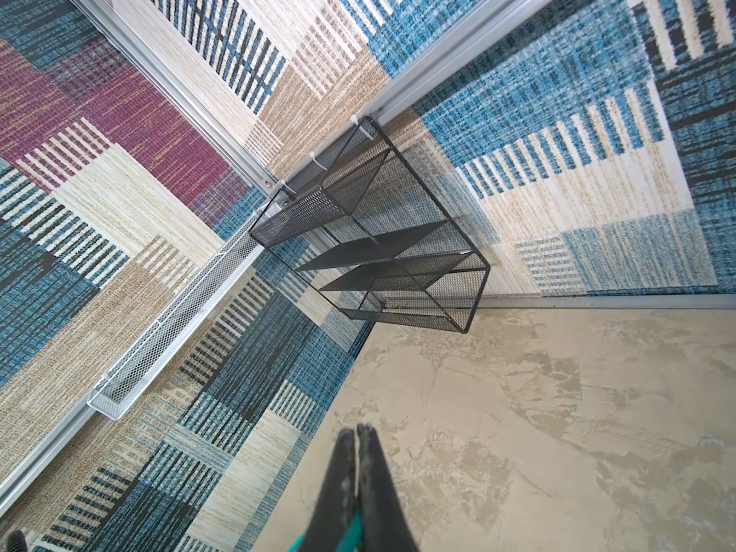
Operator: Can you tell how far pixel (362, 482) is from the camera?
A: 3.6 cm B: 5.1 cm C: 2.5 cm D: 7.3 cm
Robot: D: 7.3 cm
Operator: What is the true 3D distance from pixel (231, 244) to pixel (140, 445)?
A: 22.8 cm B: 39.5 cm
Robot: B: 39.5 cm
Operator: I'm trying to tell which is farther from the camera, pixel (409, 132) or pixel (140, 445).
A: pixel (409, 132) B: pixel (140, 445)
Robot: B: pixel (140, 445)
